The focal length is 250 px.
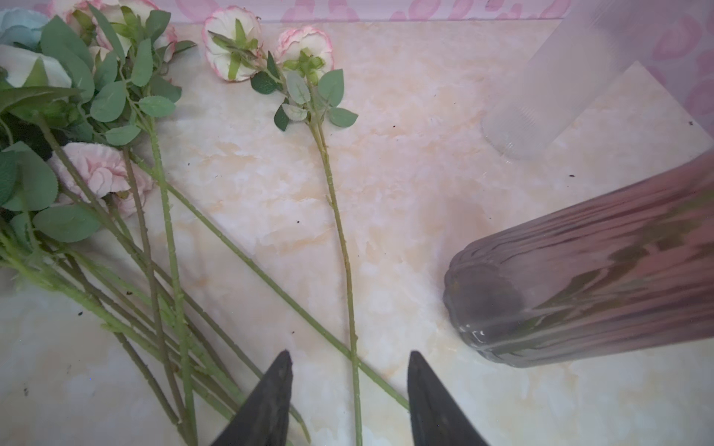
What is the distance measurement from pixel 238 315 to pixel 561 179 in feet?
1.340

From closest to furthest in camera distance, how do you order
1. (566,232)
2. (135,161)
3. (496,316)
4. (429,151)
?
(566,232) < (496,316) < (135,161) < (429,151)

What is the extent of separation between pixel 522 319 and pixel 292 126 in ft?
0.955

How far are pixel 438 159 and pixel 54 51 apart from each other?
0.411 metres

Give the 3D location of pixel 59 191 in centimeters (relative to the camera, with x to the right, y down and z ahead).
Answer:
(-23.8, -2.4, 20.6)

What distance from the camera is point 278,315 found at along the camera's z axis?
22.2cm

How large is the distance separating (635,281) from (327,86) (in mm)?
325

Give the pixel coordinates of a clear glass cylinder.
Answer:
(541, 97)

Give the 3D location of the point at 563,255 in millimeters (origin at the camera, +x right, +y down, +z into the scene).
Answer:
(119, 17, 137)

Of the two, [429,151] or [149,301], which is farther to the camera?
[429,151]

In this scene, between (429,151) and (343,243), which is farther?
(429,151)

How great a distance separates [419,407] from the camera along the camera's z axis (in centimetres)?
7.8

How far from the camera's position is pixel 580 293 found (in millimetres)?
132

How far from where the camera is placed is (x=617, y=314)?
122 mm

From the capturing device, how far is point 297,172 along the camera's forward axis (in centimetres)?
28.5

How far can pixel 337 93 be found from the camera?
333mm

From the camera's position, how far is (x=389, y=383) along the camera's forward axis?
0.211 m

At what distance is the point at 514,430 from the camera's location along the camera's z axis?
8.15 inches
